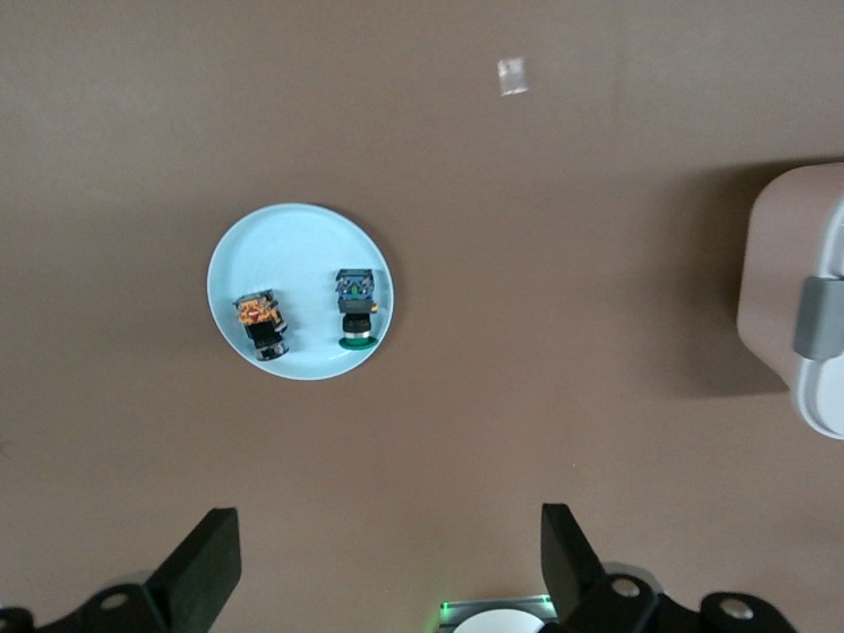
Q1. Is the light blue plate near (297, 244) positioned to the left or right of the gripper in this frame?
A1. left

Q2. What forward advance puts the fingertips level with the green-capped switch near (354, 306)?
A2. roughly 13.6 inches

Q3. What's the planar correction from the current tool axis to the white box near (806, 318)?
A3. 11.7 inches right; 1.8 inches up

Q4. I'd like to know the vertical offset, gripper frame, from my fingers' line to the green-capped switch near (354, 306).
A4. 1.9 inches up

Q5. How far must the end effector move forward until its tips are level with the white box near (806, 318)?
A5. roughly 8.9 inches

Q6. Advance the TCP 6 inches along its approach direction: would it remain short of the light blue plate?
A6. yes

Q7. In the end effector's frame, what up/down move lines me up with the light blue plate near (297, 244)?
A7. 4.3 inches up

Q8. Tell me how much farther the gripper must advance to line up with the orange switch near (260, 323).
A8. roughly 13.7 inches

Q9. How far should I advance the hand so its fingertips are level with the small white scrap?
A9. roughly 12.4 inches

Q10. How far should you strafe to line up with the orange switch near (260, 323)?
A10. 6.1 inches left

